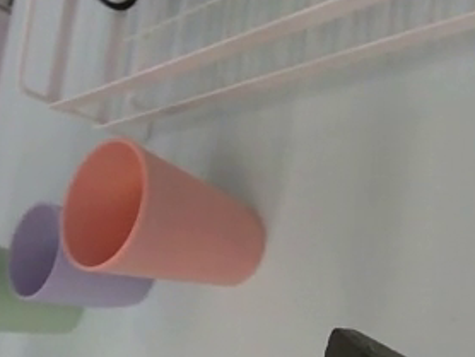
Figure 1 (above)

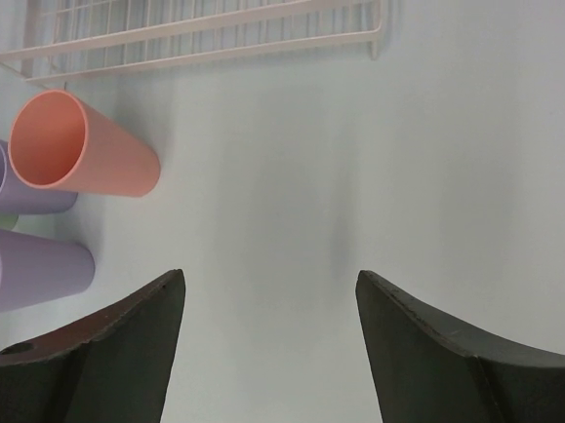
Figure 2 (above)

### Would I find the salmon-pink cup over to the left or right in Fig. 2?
left

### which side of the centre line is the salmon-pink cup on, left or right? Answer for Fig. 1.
left

